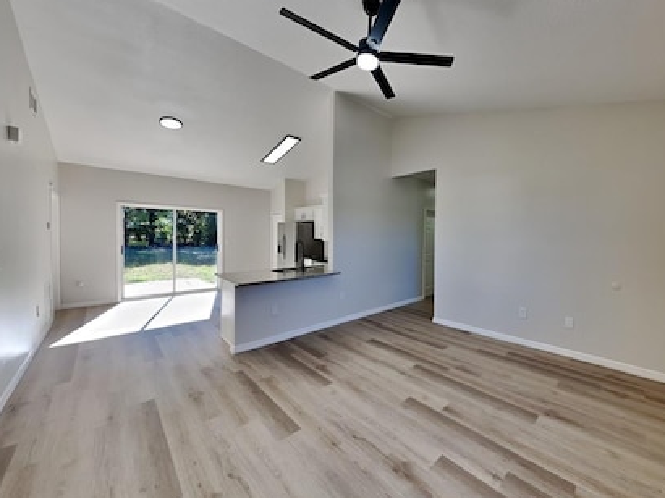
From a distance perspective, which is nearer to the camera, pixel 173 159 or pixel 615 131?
pixel 615 131

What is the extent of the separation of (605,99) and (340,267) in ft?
11.8

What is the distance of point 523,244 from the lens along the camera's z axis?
11.2 ft

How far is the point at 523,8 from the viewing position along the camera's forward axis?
1.86 meters

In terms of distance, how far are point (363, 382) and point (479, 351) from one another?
1.51 meters

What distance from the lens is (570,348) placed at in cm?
301

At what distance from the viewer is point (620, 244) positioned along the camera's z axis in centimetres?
266

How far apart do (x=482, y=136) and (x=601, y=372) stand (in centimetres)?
303

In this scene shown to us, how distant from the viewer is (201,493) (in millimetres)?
1711

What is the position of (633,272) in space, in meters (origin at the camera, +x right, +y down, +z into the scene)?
(3.04, 0.23, 2.58)

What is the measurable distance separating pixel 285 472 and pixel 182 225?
624 centimetres

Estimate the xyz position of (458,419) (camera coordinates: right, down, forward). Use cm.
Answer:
(97, 127, 212)

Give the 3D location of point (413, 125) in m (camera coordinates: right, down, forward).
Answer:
(1.34, -1.91, 4.60)

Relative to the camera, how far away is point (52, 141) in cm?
517

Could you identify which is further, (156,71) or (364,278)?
(364,278)

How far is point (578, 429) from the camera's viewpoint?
189 centimetres

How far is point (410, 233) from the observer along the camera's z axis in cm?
538

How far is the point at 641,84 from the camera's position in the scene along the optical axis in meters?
2.28

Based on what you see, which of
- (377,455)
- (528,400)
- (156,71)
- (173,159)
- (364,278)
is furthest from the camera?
(173,159)

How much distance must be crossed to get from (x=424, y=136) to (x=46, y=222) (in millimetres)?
5240

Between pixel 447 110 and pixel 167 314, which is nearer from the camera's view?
pixel 447 110

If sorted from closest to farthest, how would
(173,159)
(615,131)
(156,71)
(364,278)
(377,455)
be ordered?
(377,455) → (615,131) → (156,71) → (364,278) → (173,159)

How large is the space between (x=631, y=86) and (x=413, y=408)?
3.39 meters
